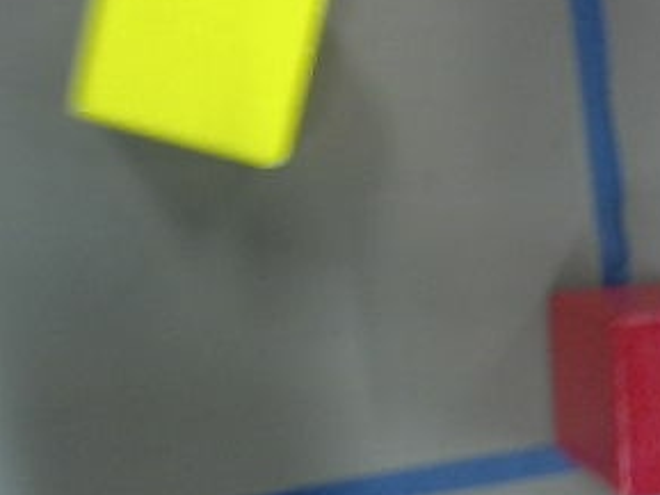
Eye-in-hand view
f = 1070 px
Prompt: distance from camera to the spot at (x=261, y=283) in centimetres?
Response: Approx. 31.6 centimeters.

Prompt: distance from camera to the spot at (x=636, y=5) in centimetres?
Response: Approx. 31.3 centimeters.

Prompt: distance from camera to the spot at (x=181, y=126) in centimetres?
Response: Approx. 27.0 centimeters.

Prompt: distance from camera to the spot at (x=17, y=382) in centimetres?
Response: Approx. 31.7 centimeters.

